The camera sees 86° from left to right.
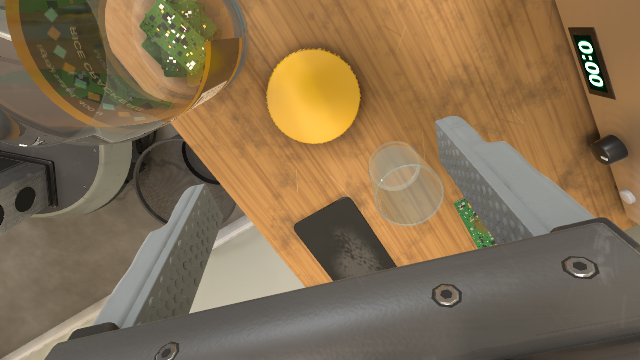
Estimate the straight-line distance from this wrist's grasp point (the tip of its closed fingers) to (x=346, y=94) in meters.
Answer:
0.168

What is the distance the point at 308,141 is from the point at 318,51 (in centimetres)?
7.9

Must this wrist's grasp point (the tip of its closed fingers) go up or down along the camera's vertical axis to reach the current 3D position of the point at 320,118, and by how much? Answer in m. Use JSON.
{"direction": "up", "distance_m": 0.052}

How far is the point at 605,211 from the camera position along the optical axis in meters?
0.364

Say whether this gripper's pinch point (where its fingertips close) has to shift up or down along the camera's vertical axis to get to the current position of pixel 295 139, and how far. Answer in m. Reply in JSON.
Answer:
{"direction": "up", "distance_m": 0.034}

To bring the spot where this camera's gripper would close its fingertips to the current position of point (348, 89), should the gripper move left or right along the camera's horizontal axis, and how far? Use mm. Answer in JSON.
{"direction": "right", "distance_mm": 24}

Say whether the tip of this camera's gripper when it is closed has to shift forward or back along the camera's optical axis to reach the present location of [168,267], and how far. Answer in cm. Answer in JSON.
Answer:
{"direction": "back", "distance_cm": 4.1}

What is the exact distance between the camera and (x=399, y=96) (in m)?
0.319

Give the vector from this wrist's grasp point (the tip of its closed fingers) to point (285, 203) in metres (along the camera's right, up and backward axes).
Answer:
(-0.037, -0.028, -0.212)

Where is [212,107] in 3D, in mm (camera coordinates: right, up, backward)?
(-101, 68, -325)

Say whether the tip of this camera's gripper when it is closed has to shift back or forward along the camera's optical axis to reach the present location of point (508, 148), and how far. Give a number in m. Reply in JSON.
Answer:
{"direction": "back", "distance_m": 0.044}

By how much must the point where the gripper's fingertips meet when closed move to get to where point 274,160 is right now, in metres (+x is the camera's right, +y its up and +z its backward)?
(-0.046, 0.016, -0.193)

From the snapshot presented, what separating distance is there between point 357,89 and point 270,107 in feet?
0.256

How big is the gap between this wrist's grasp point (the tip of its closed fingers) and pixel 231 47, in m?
0.135

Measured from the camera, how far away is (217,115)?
0.328 meters

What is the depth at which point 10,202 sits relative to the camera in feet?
2.570

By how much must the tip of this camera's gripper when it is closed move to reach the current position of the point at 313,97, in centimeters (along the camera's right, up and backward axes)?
(-0.6, 6.9, -15.2)

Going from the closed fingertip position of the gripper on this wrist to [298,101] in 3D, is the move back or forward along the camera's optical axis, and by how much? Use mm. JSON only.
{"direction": "forward", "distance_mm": 153}

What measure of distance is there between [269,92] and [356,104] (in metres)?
0.077

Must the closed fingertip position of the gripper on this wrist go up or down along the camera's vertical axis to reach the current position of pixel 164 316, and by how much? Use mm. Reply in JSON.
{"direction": "down", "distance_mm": 44}
